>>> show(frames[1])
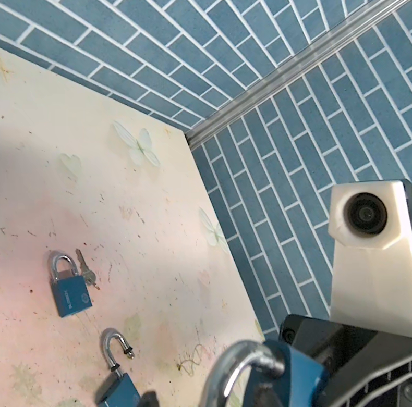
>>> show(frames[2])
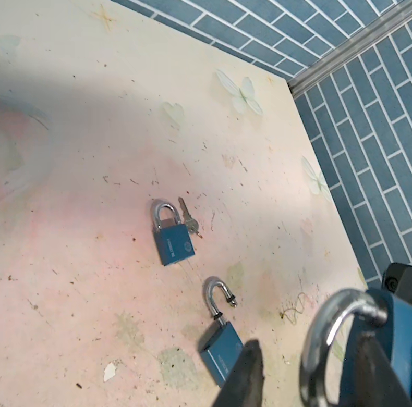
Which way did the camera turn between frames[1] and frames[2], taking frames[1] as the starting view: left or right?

left

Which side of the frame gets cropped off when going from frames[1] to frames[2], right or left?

right

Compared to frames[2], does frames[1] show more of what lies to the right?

yes

